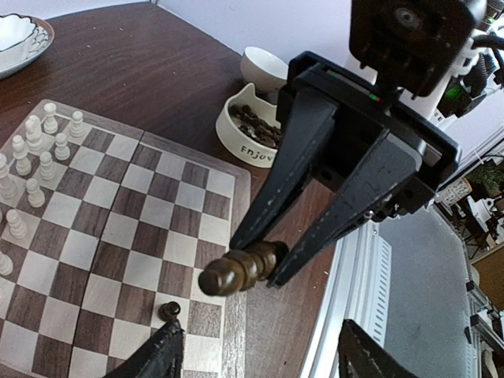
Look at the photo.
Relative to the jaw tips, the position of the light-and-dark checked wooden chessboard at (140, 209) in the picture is higher.
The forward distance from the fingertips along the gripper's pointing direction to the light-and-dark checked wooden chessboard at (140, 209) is 14cm.
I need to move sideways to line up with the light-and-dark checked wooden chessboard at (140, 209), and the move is 11cm to the left.
